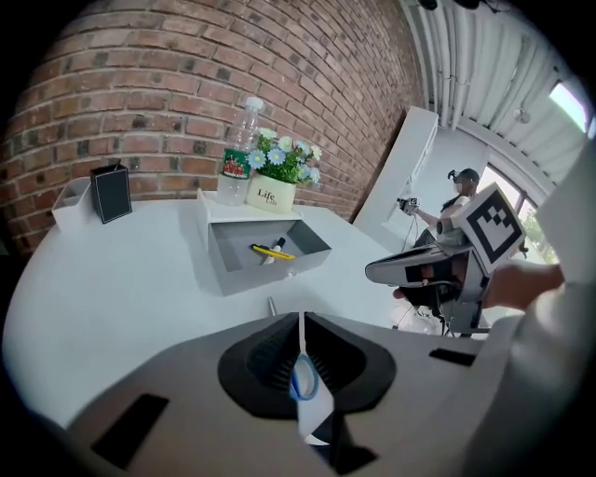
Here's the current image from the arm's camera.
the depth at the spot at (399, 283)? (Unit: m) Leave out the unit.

0.143

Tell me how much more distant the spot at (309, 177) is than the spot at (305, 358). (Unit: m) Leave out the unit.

0.155

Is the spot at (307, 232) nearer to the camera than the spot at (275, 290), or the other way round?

spot at (275, 290)

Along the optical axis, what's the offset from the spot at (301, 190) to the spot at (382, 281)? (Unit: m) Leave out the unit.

-0.570

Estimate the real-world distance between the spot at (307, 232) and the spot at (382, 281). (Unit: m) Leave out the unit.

0.236

